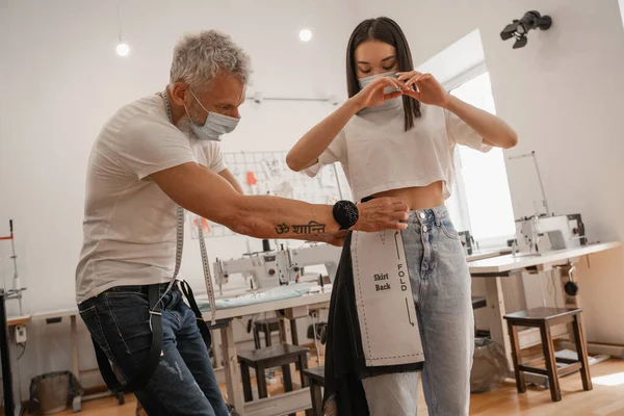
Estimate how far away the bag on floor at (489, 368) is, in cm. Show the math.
Edges: (485, 337), (485, 391)
Actual size ≈ 34.5 cm
Size in pixels = 391 − 337 = 54 px
Focal length ≈ 540 px
Distance from the camera = focal length × actual size / size in pixels = 540 × 34.5 / 54 = 345.0 cm
